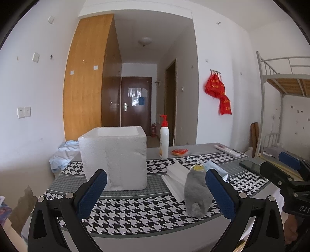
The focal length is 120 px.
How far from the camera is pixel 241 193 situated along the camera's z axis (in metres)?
0.063

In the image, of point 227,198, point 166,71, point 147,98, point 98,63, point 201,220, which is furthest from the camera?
point 147,98

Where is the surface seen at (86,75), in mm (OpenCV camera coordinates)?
(-900, -769, 1228)

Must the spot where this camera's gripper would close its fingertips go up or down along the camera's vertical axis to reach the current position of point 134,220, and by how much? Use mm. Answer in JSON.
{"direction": "down", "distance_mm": 155}

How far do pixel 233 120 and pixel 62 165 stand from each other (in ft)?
8.062

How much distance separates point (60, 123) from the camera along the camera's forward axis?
46.87 inches

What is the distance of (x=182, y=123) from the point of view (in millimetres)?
2075

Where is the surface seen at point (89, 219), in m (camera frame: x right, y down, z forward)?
(-0.151, 0.192, 0.189)

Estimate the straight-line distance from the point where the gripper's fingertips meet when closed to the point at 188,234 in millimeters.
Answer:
182

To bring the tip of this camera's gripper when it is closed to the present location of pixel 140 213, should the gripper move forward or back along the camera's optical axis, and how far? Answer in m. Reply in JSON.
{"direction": "forward", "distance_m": 0.103}

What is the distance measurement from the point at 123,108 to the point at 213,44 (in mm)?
3225

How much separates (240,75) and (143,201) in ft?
7.769

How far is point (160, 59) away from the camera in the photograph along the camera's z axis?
322.6 centimetres

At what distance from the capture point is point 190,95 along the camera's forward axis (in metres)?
1.718

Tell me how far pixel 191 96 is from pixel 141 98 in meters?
2.499

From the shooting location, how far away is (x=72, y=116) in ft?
4.272

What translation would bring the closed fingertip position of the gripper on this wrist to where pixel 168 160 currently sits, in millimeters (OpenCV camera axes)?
(58, 82, 404)

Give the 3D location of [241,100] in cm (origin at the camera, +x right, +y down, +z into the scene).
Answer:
(152.5, -61.4, 165.8)

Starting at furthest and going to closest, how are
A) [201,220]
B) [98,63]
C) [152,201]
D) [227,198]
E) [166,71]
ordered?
[166,71], [98,63], [152,201], [201,220], [227,198]

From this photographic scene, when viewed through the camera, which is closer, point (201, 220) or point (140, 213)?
point (201, 220)

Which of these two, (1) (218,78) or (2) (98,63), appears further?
(1) (218,78)

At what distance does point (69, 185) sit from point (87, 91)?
1.365 m

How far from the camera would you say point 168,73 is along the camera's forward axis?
2.759m

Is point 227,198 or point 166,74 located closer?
point 227,198

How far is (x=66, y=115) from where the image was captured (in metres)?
1.277

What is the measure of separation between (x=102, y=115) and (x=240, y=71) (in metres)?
2.413

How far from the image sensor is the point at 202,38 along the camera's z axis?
1288mm
